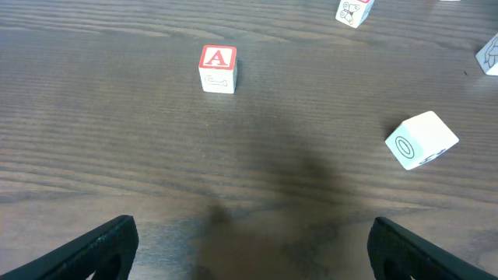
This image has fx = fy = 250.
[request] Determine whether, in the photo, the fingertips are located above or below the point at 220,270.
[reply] Above
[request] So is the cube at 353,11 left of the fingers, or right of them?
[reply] Right
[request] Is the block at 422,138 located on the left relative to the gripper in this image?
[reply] No
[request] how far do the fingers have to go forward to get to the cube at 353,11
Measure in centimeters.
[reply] 24.5 cm
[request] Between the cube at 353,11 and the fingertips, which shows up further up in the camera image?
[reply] The cube at 353,11
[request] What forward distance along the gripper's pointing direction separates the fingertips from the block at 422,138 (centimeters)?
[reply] 9.4 cm
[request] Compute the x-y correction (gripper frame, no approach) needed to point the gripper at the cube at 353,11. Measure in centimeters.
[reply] 11.5 cm to the right, then 7.9 cm up
